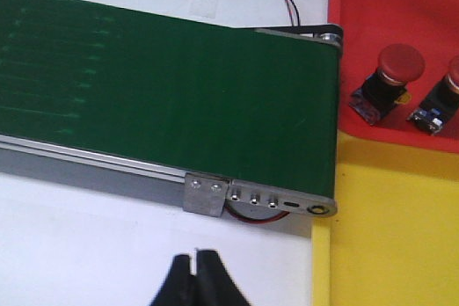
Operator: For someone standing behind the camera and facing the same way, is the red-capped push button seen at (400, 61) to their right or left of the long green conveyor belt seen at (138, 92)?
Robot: right
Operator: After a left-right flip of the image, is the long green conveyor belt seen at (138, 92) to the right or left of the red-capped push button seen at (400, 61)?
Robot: right
